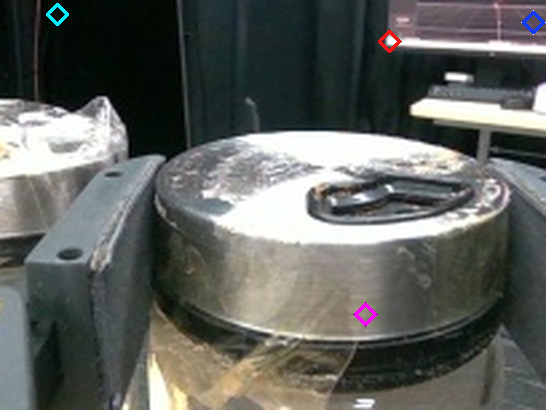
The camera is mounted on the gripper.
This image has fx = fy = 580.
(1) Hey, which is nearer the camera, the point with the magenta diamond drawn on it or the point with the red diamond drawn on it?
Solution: The point with the magenta diamond drawn on it
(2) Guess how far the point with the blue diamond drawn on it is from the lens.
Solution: Approx. 1.53 m
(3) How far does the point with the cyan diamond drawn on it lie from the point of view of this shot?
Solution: Approx. 1.41 m
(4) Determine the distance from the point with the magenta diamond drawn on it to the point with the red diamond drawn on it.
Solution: Approx. 1.73 m
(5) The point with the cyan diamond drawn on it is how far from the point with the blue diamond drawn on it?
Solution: Approx. 1.25 m
